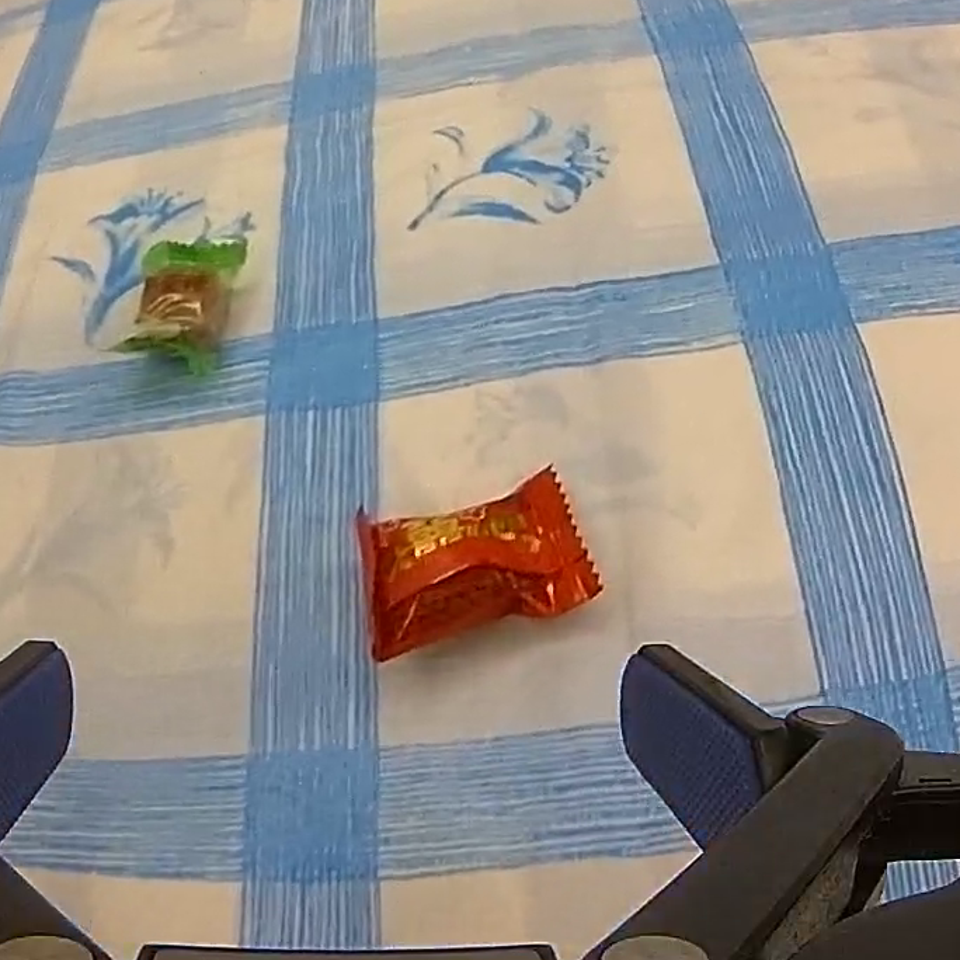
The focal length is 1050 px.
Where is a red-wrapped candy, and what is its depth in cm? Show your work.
Location: (445, 574)
Edges: (367, 589), (577, 534)
Size in pixels = sqrt((577 - 367)^2 + (589 - 534)^2) = 217 px
Actual size: about 4.4 cm
Distance = focal length * actual size / size in pixels = 1050 * 4.4 / 217 = 21.3 cm
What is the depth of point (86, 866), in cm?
20.6
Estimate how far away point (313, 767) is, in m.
0.21
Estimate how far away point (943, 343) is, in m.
0.22
